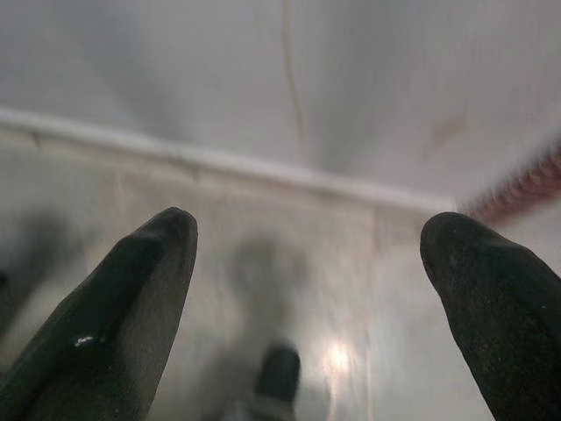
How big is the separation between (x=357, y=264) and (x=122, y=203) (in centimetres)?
49.0

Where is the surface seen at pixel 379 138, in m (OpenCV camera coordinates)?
(0.130, -0.093, 0.459)

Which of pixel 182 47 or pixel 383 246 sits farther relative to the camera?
pixel 383 246

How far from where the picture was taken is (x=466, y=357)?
0.263ft

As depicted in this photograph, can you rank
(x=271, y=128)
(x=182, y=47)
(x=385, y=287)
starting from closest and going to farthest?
(x=182, y=47) → (x=271, y=128) → (x=385, y=287)

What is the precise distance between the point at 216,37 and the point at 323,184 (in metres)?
0.317

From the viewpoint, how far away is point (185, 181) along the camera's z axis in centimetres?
70.5

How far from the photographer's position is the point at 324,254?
0.641m

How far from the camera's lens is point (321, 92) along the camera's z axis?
0.403 metres

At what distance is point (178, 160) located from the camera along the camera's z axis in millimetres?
675

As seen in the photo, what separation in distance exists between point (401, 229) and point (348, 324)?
195 mm

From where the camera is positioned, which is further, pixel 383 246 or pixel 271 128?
pixel 383 246

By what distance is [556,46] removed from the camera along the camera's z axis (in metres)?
0.288

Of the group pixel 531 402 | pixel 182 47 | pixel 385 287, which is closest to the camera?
pixel 531 402

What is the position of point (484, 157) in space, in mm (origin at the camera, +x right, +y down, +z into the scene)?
(256, -66, 442)

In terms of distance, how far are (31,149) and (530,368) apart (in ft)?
3.369

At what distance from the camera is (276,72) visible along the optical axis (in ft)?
1.277

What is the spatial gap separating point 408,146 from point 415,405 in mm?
412

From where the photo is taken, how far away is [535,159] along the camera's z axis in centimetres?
40.7

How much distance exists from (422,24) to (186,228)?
0.297 m

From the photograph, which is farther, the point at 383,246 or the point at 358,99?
the point at 383,246

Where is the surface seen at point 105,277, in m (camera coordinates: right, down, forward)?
(-0.031, 0.012, 0.064)

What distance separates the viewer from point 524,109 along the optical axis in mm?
357
